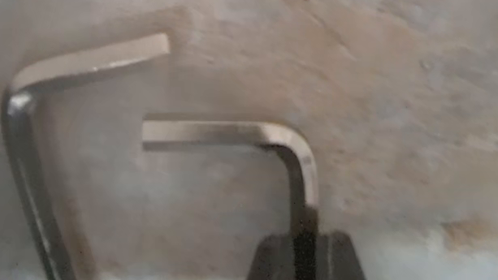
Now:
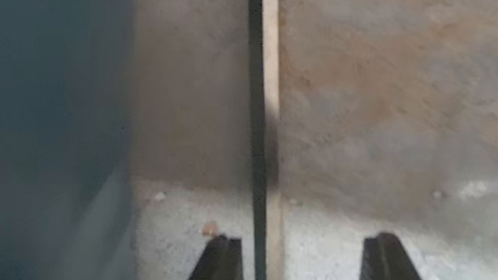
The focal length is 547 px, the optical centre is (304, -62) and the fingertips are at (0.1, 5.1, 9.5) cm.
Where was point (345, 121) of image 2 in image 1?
out of view
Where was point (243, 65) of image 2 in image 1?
[41, 265]
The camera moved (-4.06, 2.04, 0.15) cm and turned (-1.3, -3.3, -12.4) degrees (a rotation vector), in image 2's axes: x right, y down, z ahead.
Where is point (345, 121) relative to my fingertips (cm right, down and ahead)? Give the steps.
Same point in image 1: out of view, so can't triangulate
Estimated depth ~ 10.3 cm
Right of the camera ~ 0.8 cm
Down from the camera ~ 3.2 cm
Offset = (right, down, depth) - fingertips = (0.8, 3.2, 10.3) - (0.1, 5.1, 9.5) = (0.7, -1.9, 0.8) cm
Between the fingers? no
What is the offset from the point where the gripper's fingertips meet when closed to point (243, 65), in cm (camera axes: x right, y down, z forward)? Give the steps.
Same point in image 1: (41, 265)
Lens distortion: small
Corrected for the turn = (41, 265) rotated by (1.3, 3.3, 12.4) degrees = (22, 182)
Disparity in x = 22 - 243 = -221 px
Pixels from centre = 22 - 304 = -282 px
Depth = (focal length * move right - pixels from centre * move ahead) / disparity = (547 * (-4.06) - (-282) * 0.15) / (-221) = (-2220.82 - (-42.3)) / (-221) = -2178.52 / (-221) = 9.9 cm
Right of the camera ~ -1.1 cm
Down from the camera ~ 2.1 cm
Offset = (right, down, depth) - fingertips = (-1.1, 2.1, 9.9) - (0.1, 5.1, 9.5) = (-1.2, -3.0, 0.4) cm
Between the fingers? no
